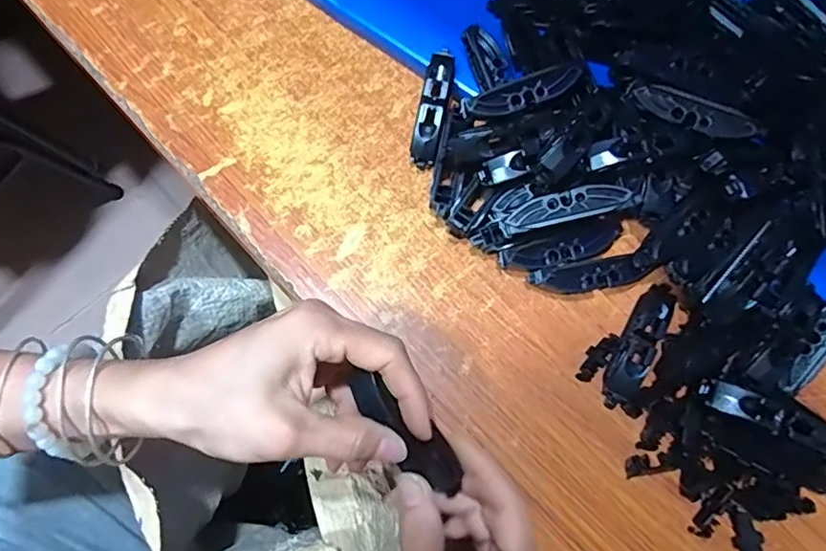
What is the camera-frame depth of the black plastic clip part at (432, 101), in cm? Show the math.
Edge pixels: (445, 50), (420, 168)
Physical span across the view ~ 8.0 cm
Span in pixels = sqrt((445 - 420)**2 + (168 - 50)**2) = 121 px
Focal length ~ 550 px
Depth = focal length * physical span / span in pixels = 550 * 8.0 / 121 = 36.4 cm
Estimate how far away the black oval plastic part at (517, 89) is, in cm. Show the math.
Edge pixels: (467, 114), (583, 71)
Physical span across the view ~ 7.7 cm
Span in pixels = sqrt((583 - 467)**2 + (114 - 71)**2) = 124 px
Depth = focal length * physical span / span in pixels = 550 * 7.7 / 124 = 34.2 cm
